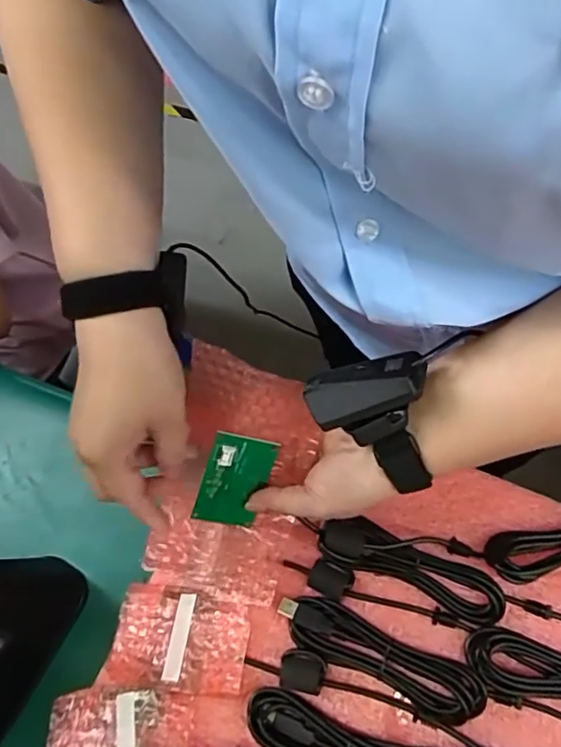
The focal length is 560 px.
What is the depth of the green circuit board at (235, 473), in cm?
39.3
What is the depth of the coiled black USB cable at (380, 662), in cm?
40.7
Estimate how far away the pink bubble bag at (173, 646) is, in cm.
42.1
